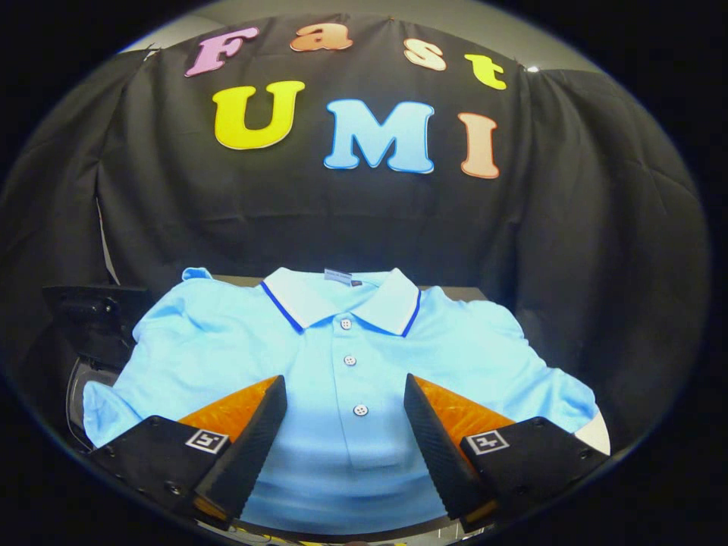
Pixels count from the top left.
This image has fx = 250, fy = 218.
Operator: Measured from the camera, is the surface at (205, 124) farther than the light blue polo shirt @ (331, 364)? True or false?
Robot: True.
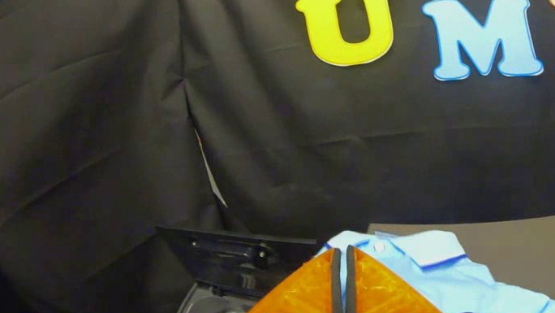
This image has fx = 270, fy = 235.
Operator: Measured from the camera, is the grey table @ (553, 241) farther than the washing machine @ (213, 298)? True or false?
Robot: False.
